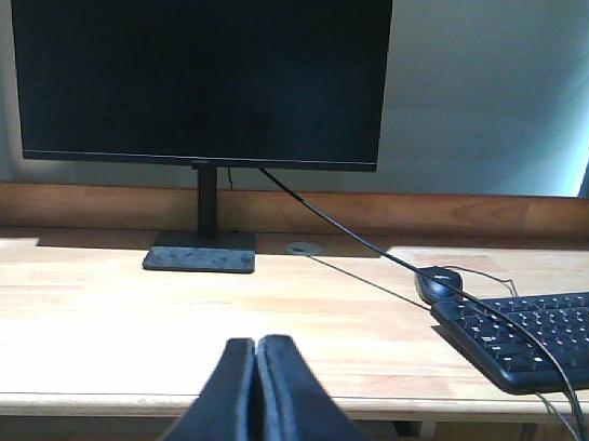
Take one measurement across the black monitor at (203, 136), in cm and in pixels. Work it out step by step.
Physical size ≈ 52.9 cm
Edges: (21, 136), (379, 136)
Size in the image = 379 - 21 = 358 px
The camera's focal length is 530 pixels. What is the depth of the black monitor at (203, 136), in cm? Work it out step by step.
Distance from the camera = focal length · physical size / size in the image = 530 · 52.9 / 358 = 78.3 cm
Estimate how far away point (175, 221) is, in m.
0.991
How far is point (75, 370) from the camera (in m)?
0.576
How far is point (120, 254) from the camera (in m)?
0.869
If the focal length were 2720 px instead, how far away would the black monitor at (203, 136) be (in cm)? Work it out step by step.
Distance from the camera = focal length · physical size / size in the image = 2720 · 52.9 / 358 = 401.9 cm
